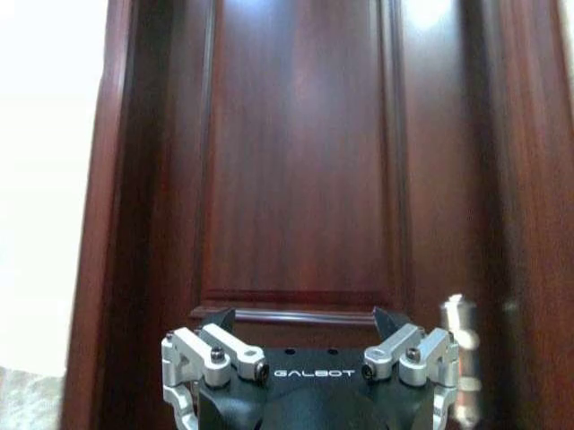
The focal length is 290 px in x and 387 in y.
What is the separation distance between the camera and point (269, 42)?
526 millimetres

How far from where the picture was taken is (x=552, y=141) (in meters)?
0.309

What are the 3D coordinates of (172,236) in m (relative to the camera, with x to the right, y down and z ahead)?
(-0.204, 0.021, 0.509)

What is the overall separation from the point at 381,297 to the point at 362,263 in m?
0.045

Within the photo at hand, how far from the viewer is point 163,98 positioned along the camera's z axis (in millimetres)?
582

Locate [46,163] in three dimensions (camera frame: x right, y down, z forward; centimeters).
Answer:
(-45.2, -7.9, 53.8)

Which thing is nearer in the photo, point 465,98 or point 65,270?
point 465,98

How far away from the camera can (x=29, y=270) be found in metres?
0.532

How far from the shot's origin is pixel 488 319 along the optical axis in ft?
1.217

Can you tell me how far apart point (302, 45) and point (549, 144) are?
1.222 feet

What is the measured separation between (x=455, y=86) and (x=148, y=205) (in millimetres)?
535

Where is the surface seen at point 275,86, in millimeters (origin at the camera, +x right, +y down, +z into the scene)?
(-24, -177, 512)

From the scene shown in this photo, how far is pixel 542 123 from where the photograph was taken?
31.8 cm

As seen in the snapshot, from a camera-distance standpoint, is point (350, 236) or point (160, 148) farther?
point (160, 148)

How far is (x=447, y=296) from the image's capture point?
39.3 cm

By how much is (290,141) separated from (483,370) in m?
0.370

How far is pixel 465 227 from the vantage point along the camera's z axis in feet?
1.294

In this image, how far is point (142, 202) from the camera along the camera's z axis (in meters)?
0.523

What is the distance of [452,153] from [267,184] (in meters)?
0.280

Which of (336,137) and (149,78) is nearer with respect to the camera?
(336,137)

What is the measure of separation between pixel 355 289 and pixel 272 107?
269 mm
